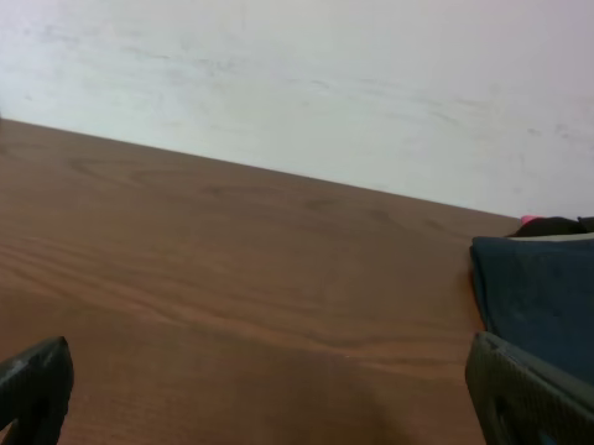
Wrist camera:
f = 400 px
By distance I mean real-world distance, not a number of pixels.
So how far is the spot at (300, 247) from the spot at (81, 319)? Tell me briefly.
Roughly 0.230 m.
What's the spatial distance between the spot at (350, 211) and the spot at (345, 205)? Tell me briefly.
Around 0.016 m, point to point.
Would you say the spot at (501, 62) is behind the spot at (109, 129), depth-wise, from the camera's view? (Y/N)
N
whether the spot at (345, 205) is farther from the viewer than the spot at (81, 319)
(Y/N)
Y
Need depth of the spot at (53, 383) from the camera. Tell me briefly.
Around 0.084 m.
